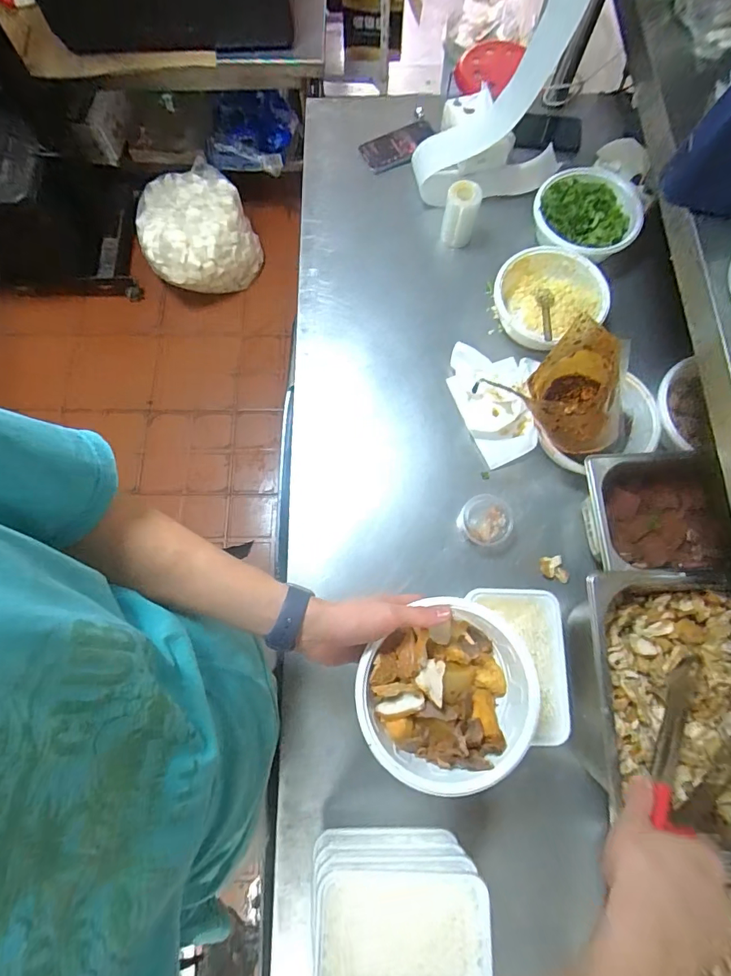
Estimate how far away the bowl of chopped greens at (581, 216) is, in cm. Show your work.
Opposite edges: (532, 214), (645, 214)
Physical span: about 18.8 cm
Span in pixels = 645 - 532 = 113 px
Focal length: about 450 px
Depth = focal length * physical span / span in pixels = 450 * 18.8 / 113 = 74.9 cm
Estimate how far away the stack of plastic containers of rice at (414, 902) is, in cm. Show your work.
Opposite edges: (312, 902), (489, 902)
Physical span: about 18.2 cm
Span in pixels = 489 - 312 = 177 px
Depth = focal length * physical span / span in pixels = 450 * 18.2 / 177 = 46.3 cm
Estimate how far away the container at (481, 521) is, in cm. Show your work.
Opposite edges: (456, 521), (513, 521)
Physical span: about 8.1 cm
Span in pixels = 513 - 456 = 57 px
Depth = focal length * physical span / span in pixels = 450 * 8.1 / 57 = 63.9 cm
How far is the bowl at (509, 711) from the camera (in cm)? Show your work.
Opposite edges: (446, 596), (448, 798)
Physical span: about 19.8 cm
Span in pixels = sqrt((448 - 446)^2 + (798 - 596)^2) = 202 px
Depth = focal length * physical span / span in pixels = 450 * 19.8 / 202 = 44.1 cm
